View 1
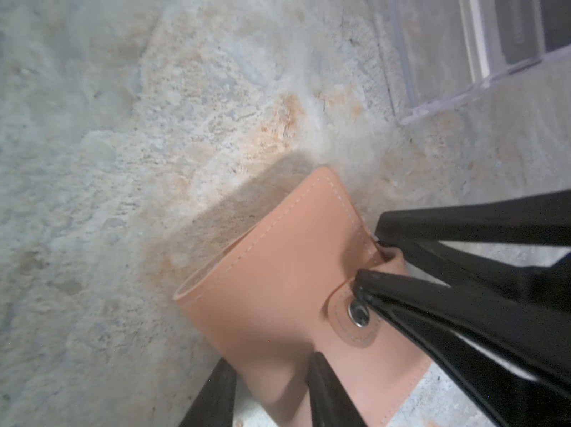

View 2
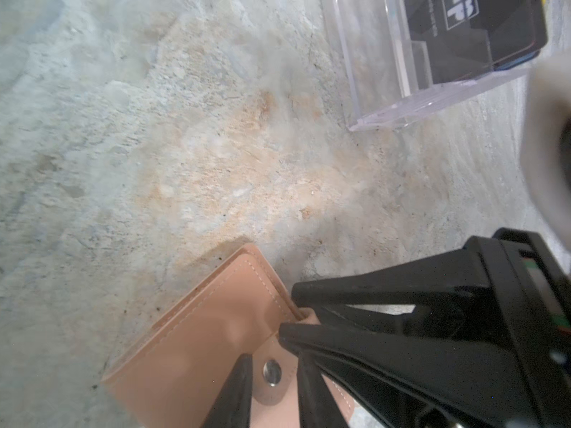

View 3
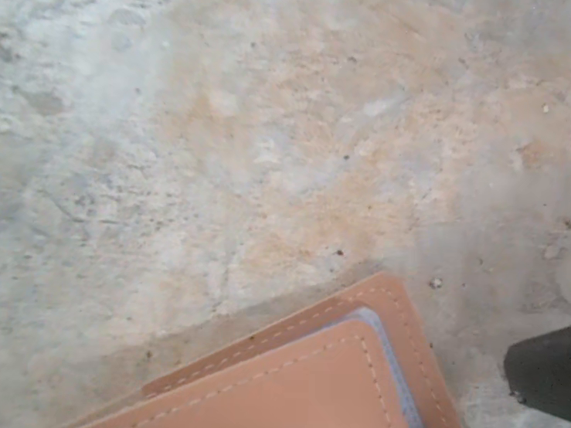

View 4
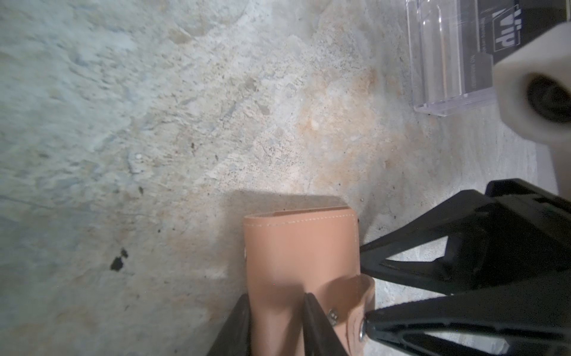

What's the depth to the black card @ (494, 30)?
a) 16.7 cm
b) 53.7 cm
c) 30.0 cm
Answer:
a
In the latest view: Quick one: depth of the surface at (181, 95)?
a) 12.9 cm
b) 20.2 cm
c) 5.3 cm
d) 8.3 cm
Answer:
d
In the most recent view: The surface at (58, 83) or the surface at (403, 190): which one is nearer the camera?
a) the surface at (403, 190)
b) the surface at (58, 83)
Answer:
b
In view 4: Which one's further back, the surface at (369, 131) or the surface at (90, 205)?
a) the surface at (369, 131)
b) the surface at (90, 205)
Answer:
a
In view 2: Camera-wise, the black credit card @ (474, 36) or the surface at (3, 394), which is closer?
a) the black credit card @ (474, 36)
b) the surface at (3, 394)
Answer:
b
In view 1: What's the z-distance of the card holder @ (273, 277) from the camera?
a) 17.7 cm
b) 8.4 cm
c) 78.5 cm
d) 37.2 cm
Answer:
b
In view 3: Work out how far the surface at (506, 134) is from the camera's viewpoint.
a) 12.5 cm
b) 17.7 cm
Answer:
a
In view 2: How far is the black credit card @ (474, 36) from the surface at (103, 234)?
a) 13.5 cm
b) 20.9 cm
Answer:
b
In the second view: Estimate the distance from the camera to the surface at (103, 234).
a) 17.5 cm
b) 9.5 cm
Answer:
b
